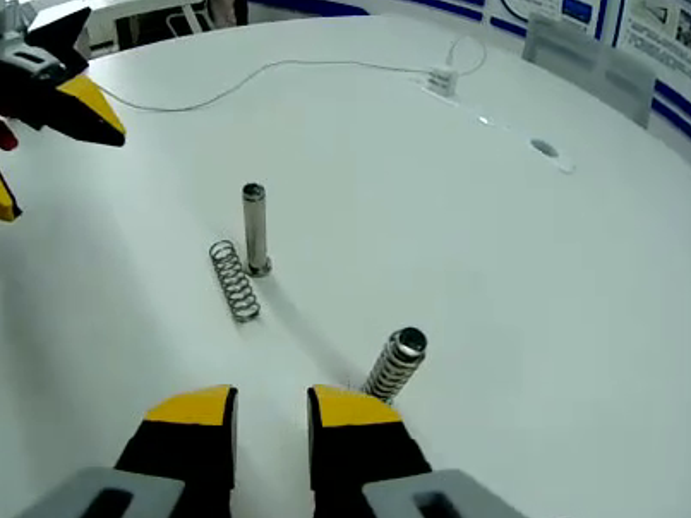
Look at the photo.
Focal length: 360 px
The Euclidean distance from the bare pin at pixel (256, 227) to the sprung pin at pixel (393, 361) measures 0.101 m.
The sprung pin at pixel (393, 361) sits 0.129 m from the camera.
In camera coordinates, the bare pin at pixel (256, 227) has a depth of 0.184 m.
